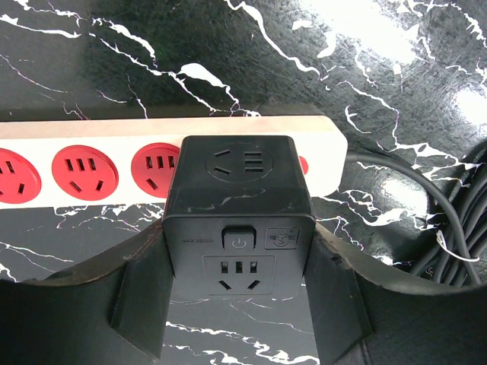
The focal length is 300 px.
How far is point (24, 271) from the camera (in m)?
0.246
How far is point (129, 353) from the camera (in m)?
0.084
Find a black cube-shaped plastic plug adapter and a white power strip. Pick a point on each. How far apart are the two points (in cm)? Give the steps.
Black cube-shaped plastic plug adapter: at (239, 220), depth ≈ 11.2 cm
White power strip: at (36, 141), depth ≈ 16.0 cm
Difference across the image ≈ 11.7 cm
Depth difference = 16.0 − 11.2 = 4.8 cm
Distance = √(difference across the image² + depth difference²) = √(11.7² + 4.8²) = 12.6 cm
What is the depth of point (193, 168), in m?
0.132
